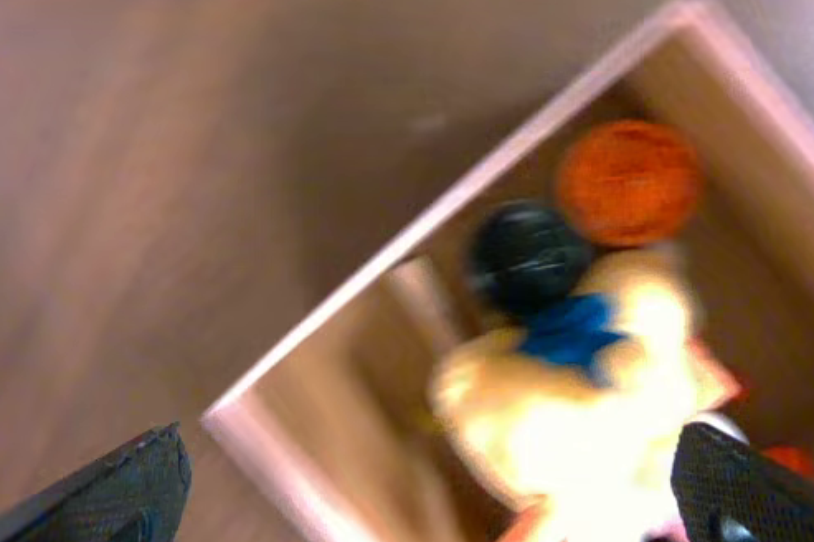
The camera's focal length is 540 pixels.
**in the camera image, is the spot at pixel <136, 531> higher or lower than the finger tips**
lower

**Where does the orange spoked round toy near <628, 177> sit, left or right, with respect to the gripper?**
right

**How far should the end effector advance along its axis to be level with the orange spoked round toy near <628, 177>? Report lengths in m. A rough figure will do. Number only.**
0.15

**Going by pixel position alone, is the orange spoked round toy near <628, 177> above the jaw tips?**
yes

